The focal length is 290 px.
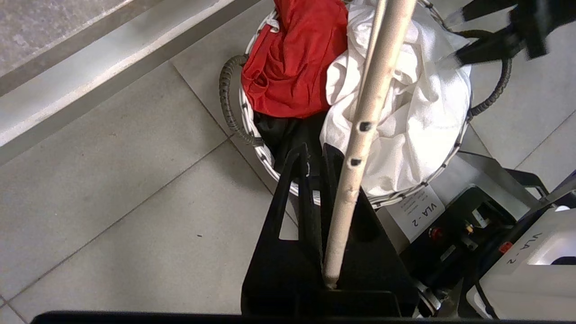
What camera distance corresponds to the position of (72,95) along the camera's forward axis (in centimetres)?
59.2

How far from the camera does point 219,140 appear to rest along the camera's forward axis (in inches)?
28.84

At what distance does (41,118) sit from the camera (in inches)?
23.03

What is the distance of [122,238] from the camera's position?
685mm

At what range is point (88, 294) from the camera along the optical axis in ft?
2.200

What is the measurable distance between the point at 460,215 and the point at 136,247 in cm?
72.1

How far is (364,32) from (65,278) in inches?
31.09

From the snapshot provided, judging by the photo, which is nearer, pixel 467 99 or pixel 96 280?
pixel 467 99

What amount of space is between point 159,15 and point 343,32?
372 mm

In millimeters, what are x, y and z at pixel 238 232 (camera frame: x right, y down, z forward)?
(-126, 173, 747)

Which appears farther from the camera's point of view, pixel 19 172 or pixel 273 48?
pixel 19 172

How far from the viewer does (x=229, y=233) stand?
74.1 centimetres

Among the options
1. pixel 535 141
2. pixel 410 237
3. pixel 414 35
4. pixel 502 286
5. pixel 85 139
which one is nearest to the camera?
pixel 414 35

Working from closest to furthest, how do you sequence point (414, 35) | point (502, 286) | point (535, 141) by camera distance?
point (414, 35) < point (502, 286) < point (535, 141)

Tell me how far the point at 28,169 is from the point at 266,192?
0.531m

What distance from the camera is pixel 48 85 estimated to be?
525mm

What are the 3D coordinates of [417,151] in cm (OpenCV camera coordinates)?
(17.0, -1.8, 38.6)

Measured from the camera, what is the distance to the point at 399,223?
551 millimetres

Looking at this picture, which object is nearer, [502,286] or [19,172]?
[502,286]

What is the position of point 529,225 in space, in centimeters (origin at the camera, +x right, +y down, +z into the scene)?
(42.8, 10.8, 51.5)

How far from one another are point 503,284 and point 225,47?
739 millimetres

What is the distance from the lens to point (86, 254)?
26.31 inches

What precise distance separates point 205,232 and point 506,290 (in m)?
0.604
